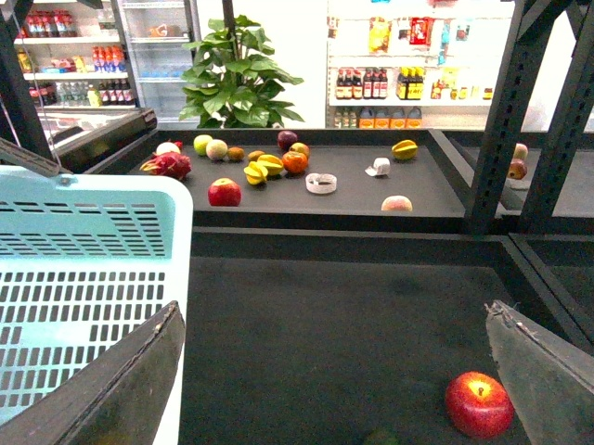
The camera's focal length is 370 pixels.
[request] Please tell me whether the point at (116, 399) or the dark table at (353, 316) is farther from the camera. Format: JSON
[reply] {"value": "dark table at (353, 316)"}
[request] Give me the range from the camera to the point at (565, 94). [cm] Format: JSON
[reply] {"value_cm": 68.3}
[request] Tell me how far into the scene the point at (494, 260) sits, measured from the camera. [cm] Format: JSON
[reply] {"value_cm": 78.7}
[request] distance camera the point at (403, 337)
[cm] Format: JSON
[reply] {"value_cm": 64.0}
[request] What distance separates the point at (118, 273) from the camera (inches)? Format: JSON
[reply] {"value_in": 18.6}
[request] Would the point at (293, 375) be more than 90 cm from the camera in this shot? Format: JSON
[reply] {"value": false}
